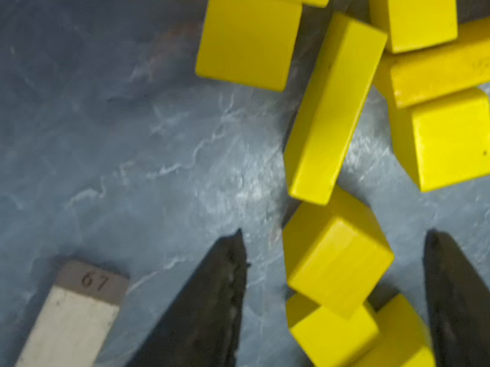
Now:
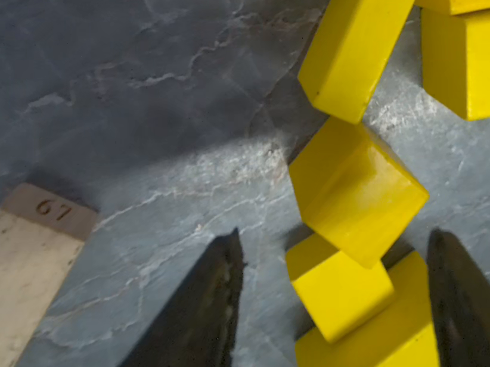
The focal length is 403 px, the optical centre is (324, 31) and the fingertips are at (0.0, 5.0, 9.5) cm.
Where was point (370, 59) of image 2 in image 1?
[330, 153]
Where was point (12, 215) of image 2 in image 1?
[63, 289]
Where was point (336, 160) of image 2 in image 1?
[314, 230]
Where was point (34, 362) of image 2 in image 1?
out of view
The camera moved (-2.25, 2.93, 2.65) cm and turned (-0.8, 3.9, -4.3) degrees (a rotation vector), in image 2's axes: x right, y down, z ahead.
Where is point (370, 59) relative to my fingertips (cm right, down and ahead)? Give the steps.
In image 1: (330, 153)
Lens distortion: small, but non-square pixels can throw off triangulation
Estimated depth ≈ 11.2 cm
Right of the camera = (x − centre x) × depth / focal length = (370 − 324) × 11.2 / 403 = 1.3 cm
Down from the camera = (y − centre y) × depth / focal length = (59 − 31) × 11.2 / 403 = 0.8 cm
Offset = (right, down, depth) − fingertips = (1.3, 0.8, 11.2) − (0.0, 5.0, 9.5) = (1.3, -4.2, 1.7) cm
Would the fingertips close on that exact spot? no
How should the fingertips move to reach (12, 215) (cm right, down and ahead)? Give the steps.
In image 1: (63, 289)
Lens distortion: small, but non-square pixels can throw off triangulation
Estimated depth ≈ 11.1 cm
Right of the camera ≈ -8.7 cm
Down from the camera ≈ 4.8 cm
Offset = (right, down, depth) − fingertips = (-8.7, 4.8, 11.1) − (0.0, 5.0, 9.5) = (-8.7, -0.2, 1.6) cm
Would the fingertips close on that exact spot? no
